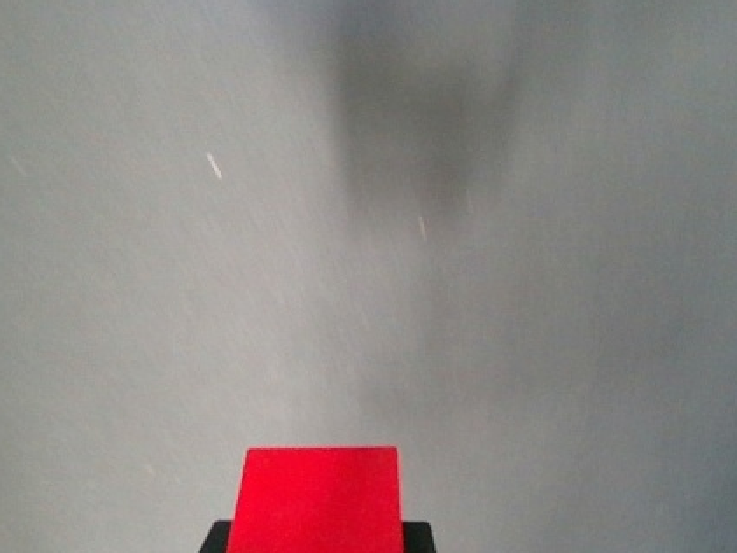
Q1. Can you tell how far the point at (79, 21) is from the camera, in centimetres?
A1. 18.8 centimetres

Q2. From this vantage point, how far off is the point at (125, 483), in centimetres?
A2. 27.8 centimetres

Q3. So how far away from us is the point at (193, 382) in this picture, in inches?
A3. 9.8 inches

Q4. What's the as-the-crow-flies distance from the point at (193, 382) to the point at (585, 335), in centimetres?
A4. 14.4 centimetres

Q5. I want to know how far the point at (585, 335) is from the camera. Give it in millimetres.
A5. 239 millimetres

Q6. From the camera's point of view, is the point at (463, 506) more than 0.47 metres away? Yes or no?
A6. no

